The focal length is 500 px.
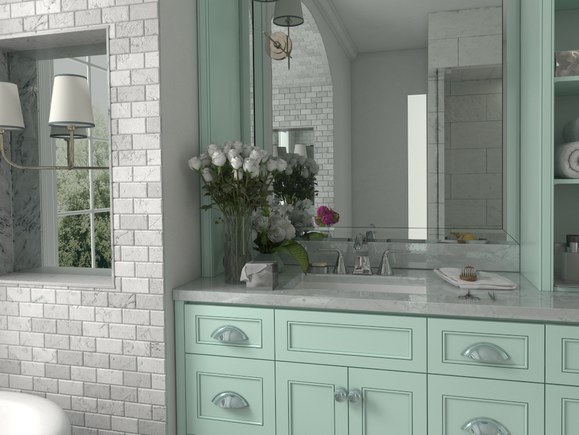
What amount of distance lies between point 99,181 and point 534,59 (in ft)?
6.58

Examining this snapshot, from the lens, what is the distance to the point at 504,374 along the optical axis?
182cm

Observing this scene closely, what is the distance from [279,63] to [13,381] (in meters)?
2.03

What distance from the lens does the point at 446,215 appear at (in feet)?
8.33

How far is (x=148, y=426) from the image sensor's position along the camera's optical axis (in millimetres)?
2119

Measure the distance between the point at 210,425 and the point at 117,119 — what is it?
1.35 m

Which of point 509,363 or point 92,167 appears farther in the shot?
point 92,167

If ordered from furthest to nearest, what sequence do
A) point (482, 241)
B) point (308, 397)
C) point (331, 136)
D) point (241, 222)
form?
point (331, 136) > point (482, 241) > point (241, 222) > point (308, 397)

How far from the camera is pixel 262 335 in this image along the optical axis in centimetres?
206

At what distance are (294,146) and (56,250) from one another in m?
1.31

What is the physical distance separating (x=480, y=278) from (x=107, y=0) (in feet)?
6.48

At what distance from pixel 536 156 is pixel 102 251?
1.98m

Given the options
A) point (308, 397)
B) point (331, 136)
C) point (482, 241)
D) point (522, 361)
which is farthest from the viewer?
point (331, 136)

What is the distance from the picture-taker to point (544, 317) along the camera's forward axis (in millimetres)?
1772

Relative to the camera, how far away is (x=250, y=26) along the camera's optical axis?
2.76 meters

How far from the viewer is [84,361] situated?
2.19 metres

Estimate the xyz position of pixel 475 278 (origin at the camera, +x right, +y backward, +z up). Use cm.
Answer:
(79, -212, -35)

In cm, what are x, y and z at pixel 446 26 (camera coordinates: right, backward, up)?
(79, -251, 85)

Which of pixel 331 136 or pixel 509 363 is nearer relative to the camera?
pixel 509 363

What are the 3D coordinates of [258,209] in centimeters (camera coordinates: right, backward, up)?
(-17, -280, -8)

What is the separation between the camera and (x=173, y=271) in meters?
2.16

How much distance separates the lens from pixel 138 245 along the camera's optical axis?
2106mm

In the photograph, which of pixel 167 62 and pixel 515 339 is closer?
pixel 515 339
